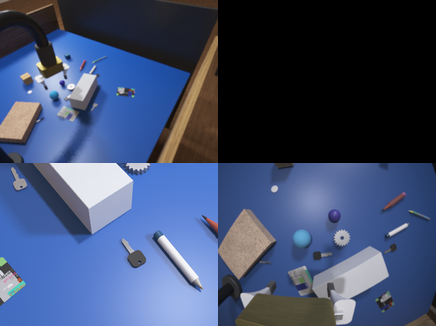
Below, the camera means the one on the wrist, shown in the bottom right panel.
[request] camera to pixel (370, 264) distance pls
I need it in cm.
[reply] Around 23.7 cm.
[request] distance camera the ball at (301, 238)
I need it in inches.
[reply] Roughly 9.5 in.
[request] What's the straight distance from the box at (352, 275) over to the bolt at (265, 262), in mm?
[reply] That's roughly 229 mm.
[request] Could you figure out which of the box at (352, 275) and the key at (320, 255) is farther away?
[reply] The key sits farther back.
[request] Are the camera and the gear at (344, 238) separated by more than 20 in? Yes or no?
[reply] no
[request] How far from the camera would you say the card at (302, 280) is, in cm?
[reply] Close to 30.6 cm.
